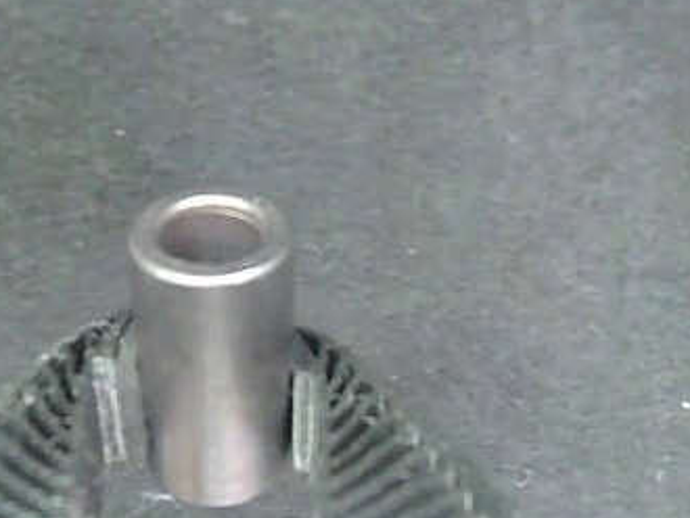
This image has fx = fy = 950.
Tell me the distance between the spot at pixel (264, 264) and the spot at pixel (53, 136). (Unit: cm) No need to be exact. Leave out the unit.

6

How far would I have to move to get from the spot at pixel (624, 228) to the spot at pixel (214, 205) in a straight line, in cm? No need to be exact. Leave out the unit.

8

Distance of the spot at pixel (341, 97) relative to the spot at pixel (588, 308), in cm? No need to be exact. Leave out the unit.

6

What depth does the camera see the spot at pixel (264, 264) at, in cm? No need to be exact. Leave out the unit.

10

For this image, is the spot at pixel (680, 237) less than 7 centimetres away from the camera? Return a boolean.

false

which one is more distant the spot at pixel (341, 97) or the spot at pixel (214, 205)

spot at pixel (341, 97)

